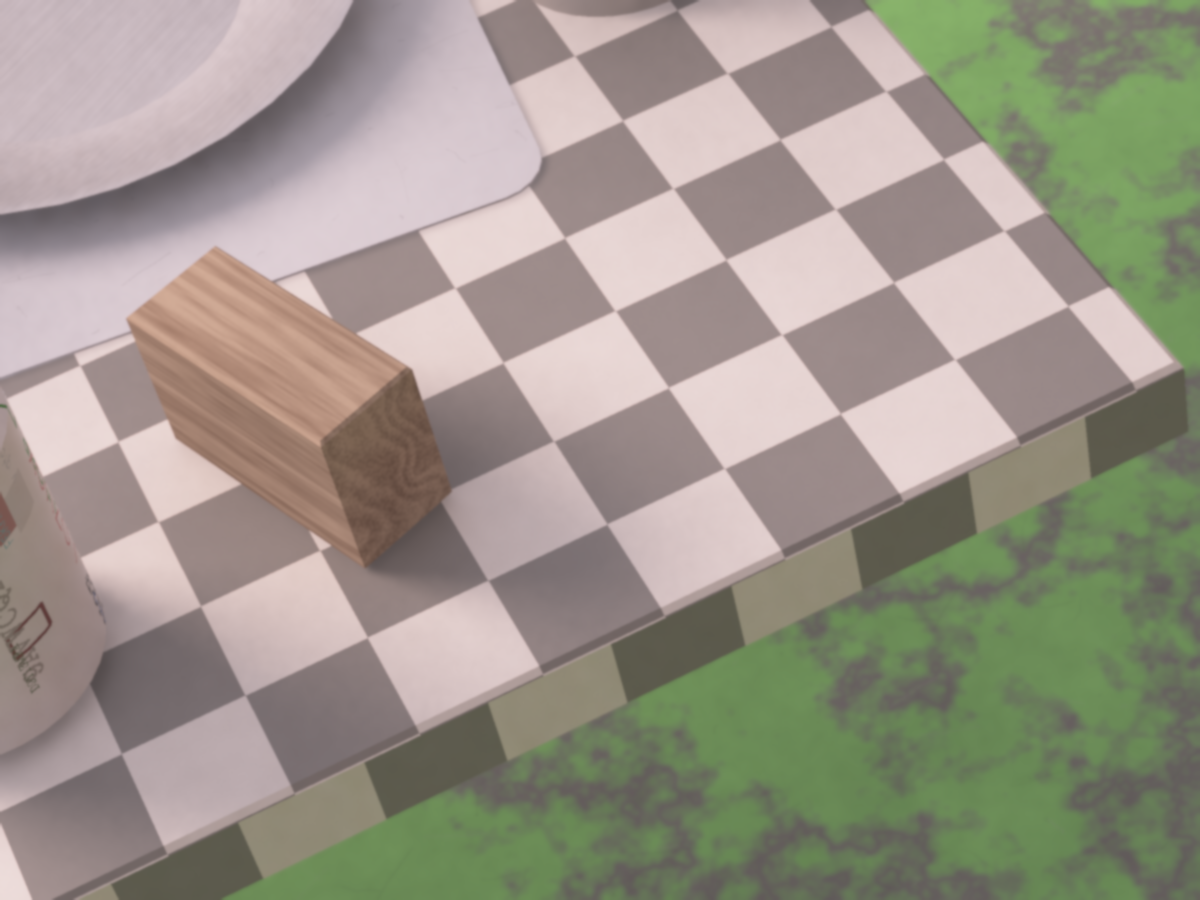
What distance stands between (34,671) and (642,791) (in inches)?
32.15

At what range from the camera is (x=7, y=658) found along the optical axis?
0.803 meters

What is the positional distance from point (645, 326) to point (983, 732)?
742 mm

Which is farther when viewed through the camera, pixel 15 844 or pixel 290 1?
pixel 290 1

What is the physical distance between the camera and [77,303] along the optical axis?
0.936 meters

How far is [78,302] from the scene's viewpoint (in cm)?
93.7

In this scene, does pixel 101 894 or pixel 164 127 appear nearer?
pixel 101 894

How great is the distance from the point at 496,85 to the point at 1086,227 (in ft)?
2.926

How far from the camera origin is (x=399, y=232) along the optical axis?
93.2 centimetres

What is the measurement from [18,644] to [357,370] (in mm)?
110

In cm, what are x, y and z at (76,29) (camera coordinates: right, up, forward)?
(-16.3, 13.1, 101.3)

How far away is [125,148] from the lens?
3.148ft

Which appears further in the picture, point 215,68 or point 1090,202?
point 1090,202

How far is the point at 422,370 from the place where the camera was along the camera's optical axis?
895 mm

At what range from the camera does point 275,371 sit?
83.3 cm

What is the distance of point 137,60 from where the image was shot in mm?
998

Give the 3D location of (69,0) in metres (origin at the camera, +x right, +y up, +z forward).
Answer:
(-0.167, 0.142, 1.024)
